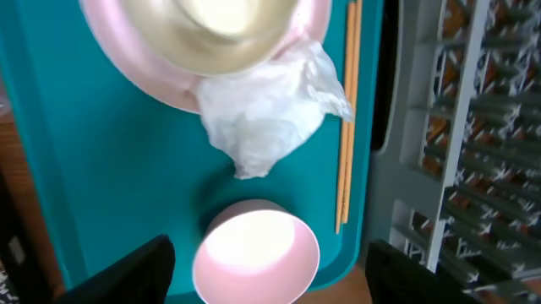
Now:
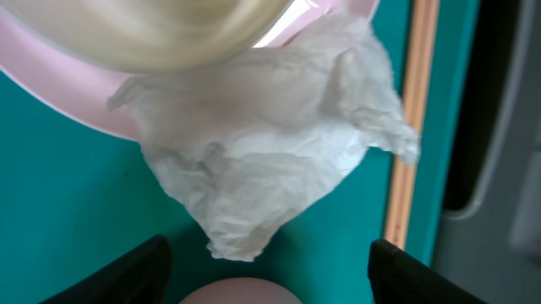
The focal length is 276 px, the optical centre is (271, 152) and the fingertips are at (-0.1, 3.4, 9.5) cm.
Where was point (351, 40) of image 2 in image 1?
[311, 54]
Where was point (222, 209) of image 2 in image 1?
[247, 148]
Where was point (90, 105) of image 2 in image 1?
[172, 94]
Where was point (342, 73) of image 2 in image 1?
[307, 72]
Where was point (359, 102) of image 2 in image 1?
[318, 87]
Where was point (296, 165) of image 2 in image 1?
[284, 125]
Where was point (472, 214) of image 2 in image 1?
[385, 150]
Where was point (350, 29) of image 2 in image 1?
[311, 48]
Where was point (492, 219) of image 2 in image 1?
[393, 151]
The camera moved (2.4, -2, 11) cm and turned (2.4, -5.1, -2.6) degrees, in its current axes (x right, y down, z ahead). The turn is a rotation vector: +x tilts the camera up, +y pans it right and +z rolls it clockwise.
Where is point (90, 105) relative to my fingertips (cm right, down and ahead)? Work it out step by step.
Same point in image 1: (172, 94)
Lens distortion: small
With the camera's turn undone = (172, 94) rotated by (-2.4, 5.1, 2.6) degrees = (202, 104)
Shift in x = 202 − 90 = 112 px
Pixels from centre = 202 − 271 = -69 px
Depth = (focal length × move right − pixels from centre × move ahead) / shift = (276 × 2.4 − (-69) × 11) / 112 = (662.4 − (-759)) / 112 = 1421.4 / 112 = 12.7 cm
Right of the camera ≈ -8.5 cm
Down from the camera ≈ -2.2 cm
From the fingertips = (right, down, depth) − fingertips = (-8.5, -2.2, 12.7) − (-0.1, 3.4, 9.5) = (-8.4, -5.6, 3.2) cm
Between the fingers? no
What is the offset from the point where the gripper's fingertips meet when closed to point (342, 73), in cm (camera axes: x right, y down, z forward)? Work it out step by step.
Same point in image 1: (307, 72)
Lens distortion: small, but the parallax is too slight for a reliable depth
Depth ≈ 11.8 cm
Right of the camera = (x − centre x) × depth / focal length = (342 − 271) × 11.8 / 276 = 3.0 cm
Down from the camera = (y − centre y) × depth / focal length = (73 − 152) × 11.8 / 276 = -3.4 cm
From the fingertips = (right, down, depth) − fingertips = (3.0, -3.4, 11.8) − (-0.1, 3.4, 9.5) = (3.1, -6.8, 2.3) cm
Between the fingers? no
